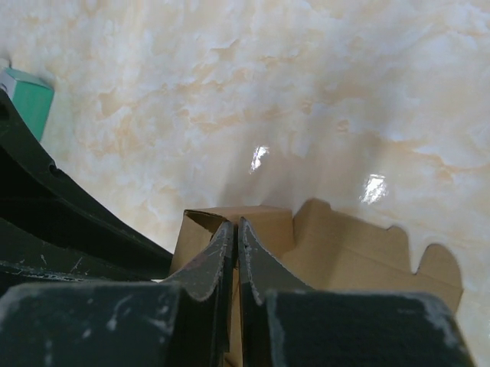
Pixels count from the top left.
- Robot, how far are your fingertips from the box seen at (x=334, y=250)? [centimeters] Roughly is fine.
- 8 cm.
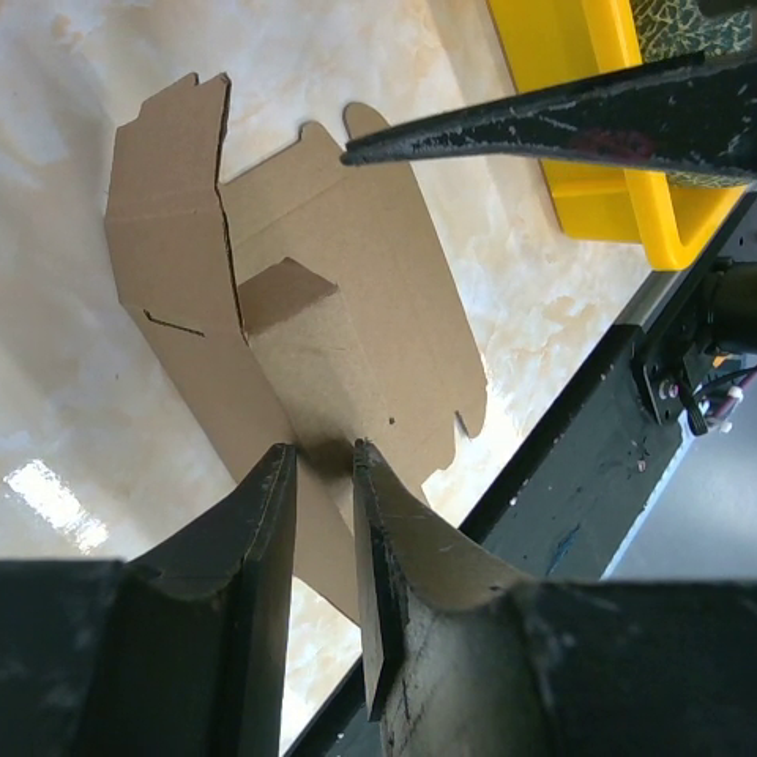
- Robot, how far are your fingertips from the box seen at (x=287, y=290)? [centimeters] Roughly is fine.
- 4 cm.
